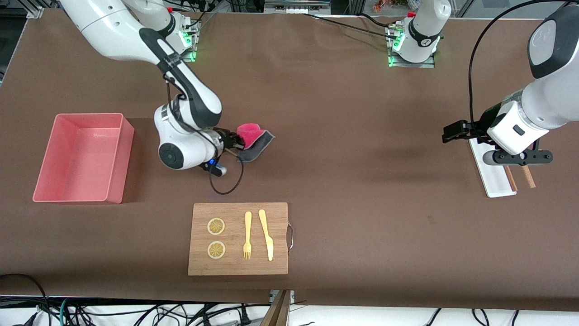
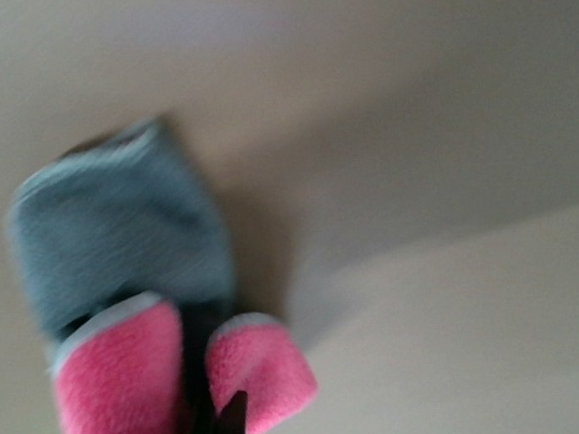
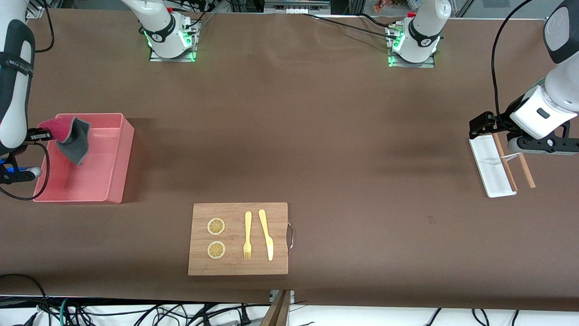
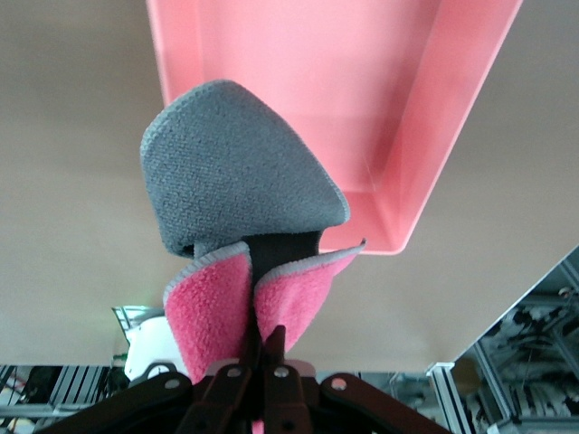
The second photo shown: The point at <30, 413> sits 277 millimetres from the camera.
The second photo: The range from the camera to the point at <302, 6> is 141 millimetres.
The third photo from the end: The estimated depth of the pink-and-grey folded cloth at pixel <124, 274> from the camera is 180 millimetres.
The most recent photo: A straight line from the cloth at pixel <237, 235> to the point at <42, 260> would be 524 millimetres long.
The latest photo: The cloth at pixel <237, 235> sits 176 millimetres from the camera.
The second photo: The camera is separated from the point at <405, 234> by 199 millimetres.
